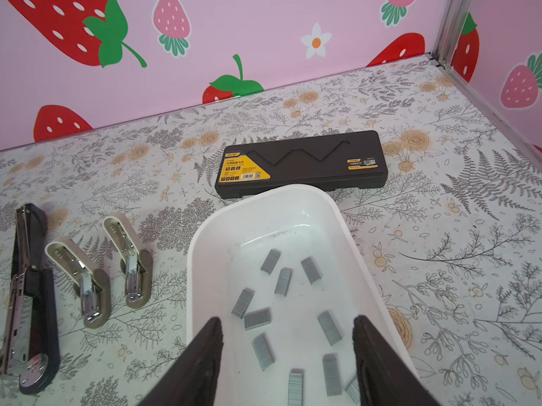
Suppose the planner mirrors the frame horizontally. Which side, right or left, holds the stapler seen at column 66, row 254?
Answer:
Right.
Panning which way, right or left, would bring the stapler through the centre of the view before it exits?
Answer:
Left.
